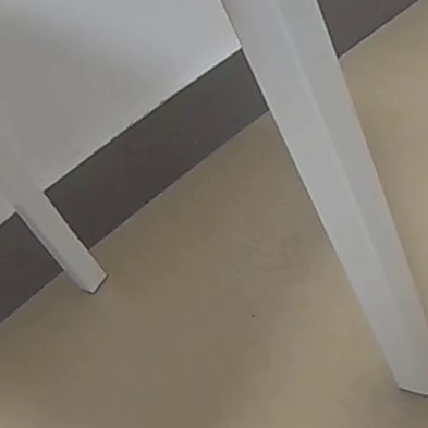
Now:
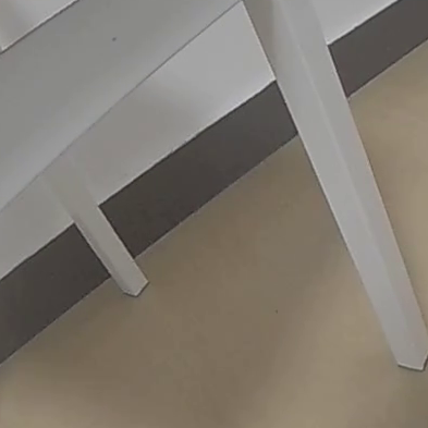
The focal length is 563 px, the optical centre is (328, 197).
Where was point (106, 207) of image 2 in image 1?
[52, 193]
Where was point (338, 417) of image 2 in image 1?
out of view
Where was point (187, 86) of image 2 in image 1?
[138, 44]
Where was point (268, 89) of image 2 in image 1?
[234, 57]
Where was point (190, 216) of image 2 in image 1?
[156, 196]
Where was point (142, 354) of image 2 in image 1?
[97, 363]
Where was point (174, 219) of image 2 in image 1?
[135, 203]
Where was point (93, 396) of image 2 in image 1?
[42, 413]
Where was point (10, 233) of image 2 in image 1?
out of view
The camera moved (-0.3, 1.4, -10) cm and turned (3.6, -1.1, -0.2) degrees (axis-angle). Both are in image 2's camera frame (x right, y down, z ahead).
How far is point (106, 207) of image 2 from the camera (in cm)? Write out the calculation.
Match in image 1: (52, 193)
Lens distortion: too large to triangulate
Depth by eye ≈ 67.9 cm
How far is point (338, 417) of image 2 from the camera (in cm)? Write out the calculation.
Match in image 1: out of view, so can't triangulate
Depth by eye ≈ 46.1 cm
